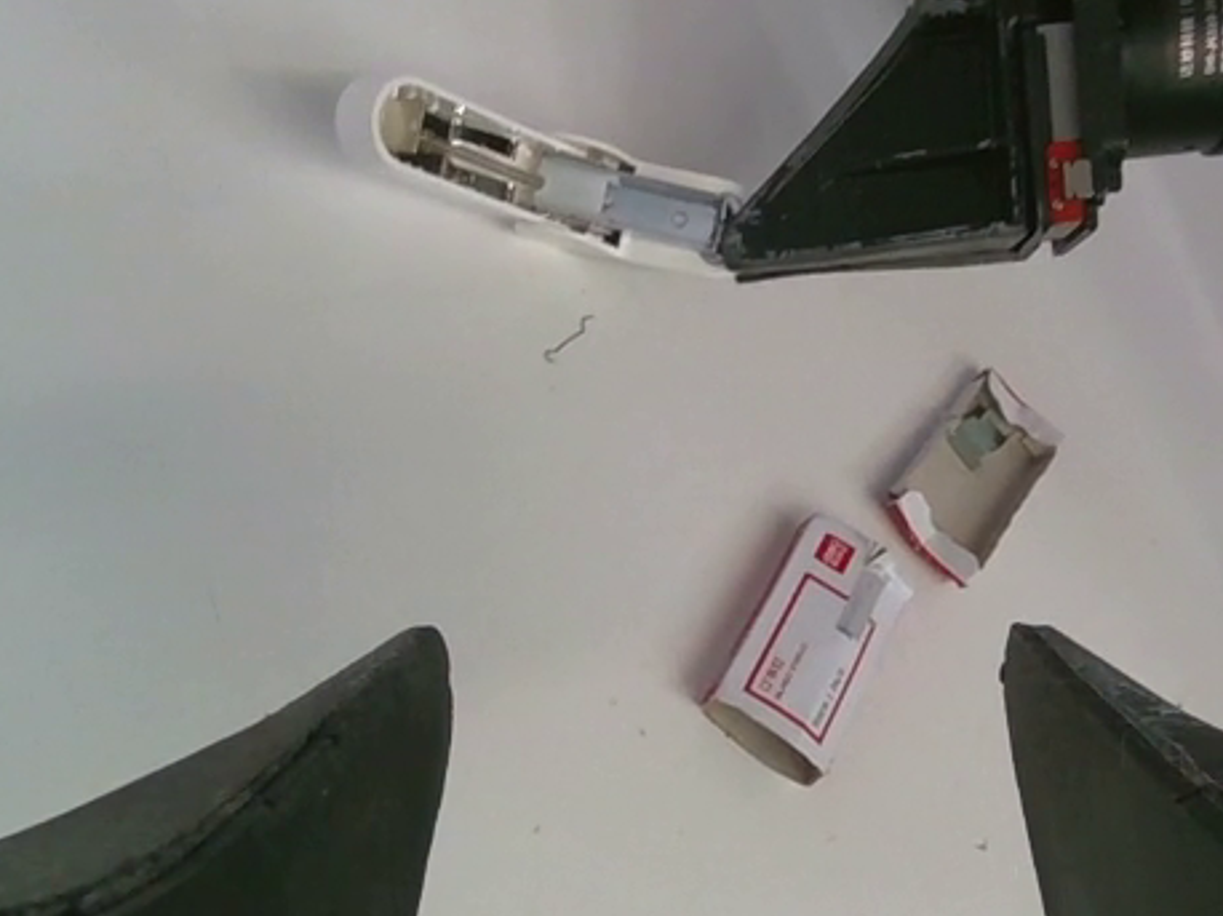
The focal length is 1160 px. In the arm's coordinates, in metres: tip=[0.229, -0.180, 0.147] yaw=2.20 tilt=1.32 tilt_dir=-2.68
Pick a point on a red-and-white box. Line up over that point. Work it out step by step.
Red-and-white box: pixel (807, 655)
Where the gripper would land: (399, 797)
Offset right in the image ~ 0.101 m
Offset up in the image ~ 0.044 m
Image right, in the arm's axes = (cos(yaw), sin(yaw)) = (cos(2.20), sin(2.20)) = (-0.589, 0.808)
Image up, in the arm's axes = (-sin(yaw), cos(yaw)) = (-0.808, -0.589)
Move = offset right * image right + offset up * image up = 0.101 * (-0.589, 0.808) + 0.044 * (-0.808, -0.589) = (-0.095, 0.056) m
Goal = tip + move = (0.229, -0.180) + (-0.095, 0.056) = (0.134, -0.124) m
Length of the move = sqrt((-0.095)**2 + 0.056**2) = 0.110 m
Already lined up (within 0.02 m)? 0.110 >= 0.02, so no
